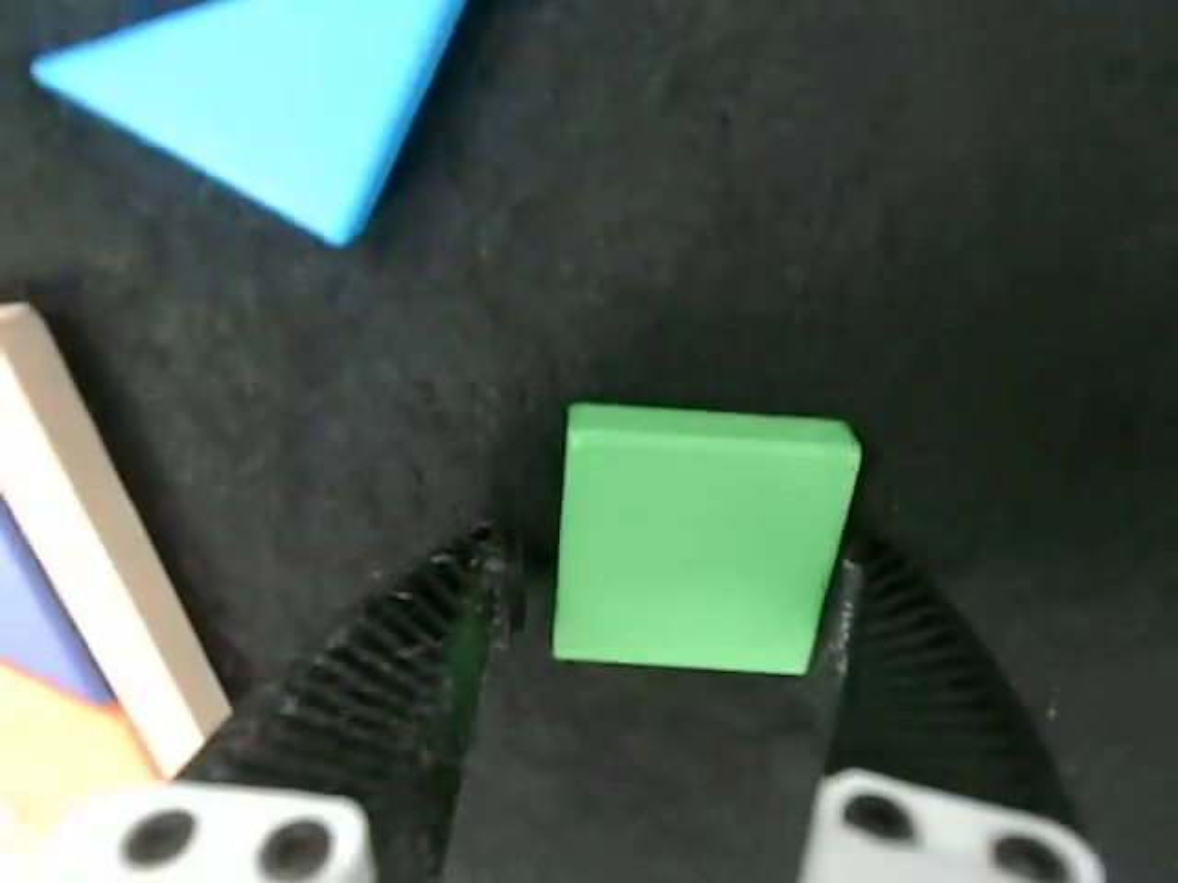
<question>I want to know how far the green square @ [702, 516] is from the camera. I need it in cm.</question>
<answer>10.9 cm</answer>
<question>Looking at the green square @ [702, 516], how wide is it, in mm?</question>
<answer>36 mm</answer>
